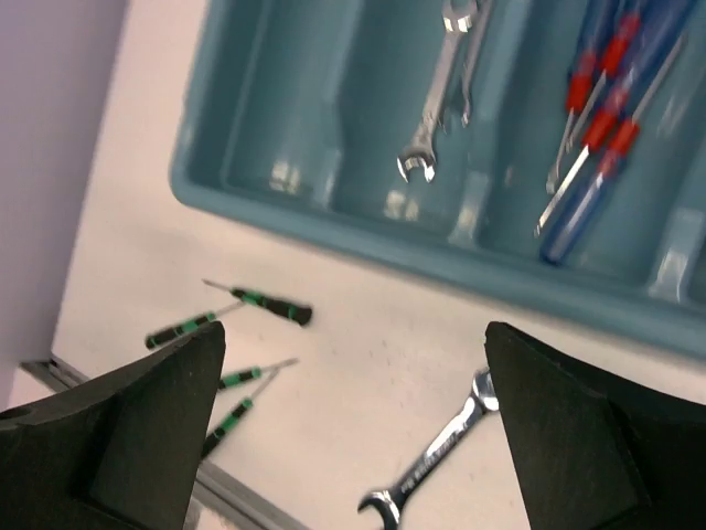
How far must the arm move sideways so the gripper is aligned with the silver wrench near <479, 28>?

Looks like 10.2 centimetres right.

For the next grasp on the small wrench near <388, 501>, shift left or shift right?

It's right for the small wrench near <388, 501>.

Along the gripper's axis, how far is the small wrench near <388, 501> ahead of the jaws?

Approximately 1.2 centimetres.

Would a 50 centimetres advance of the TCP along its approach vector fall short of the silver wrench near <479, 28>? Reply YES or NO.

NO

